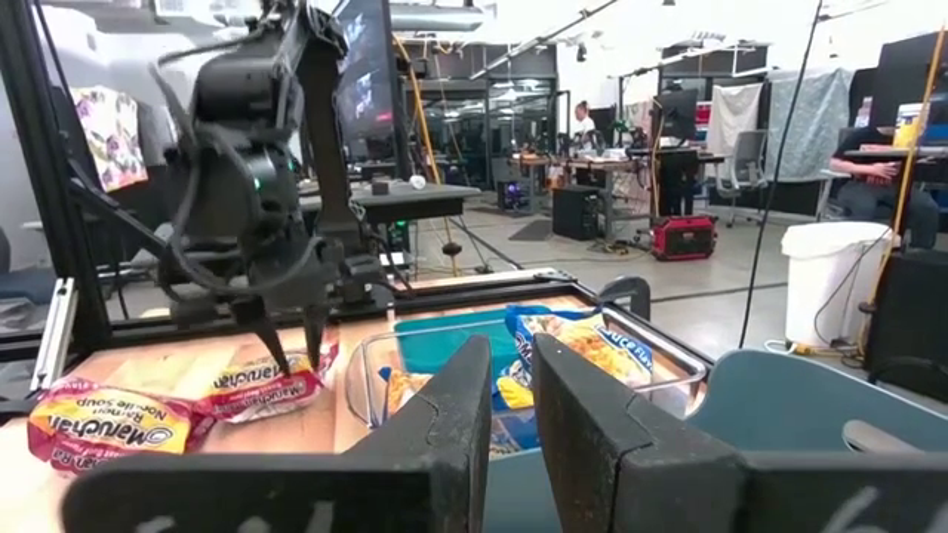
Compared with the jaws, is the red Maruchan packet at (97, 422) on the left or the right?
I'd say left.
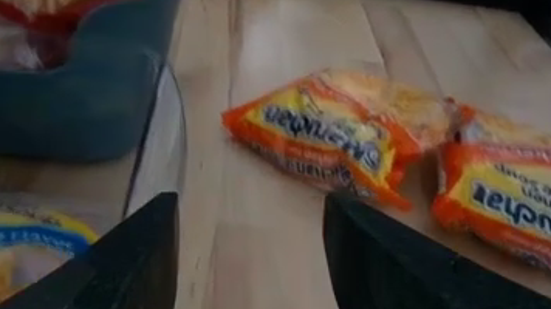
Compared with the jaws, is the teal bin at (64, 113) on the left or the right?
I'd say left.
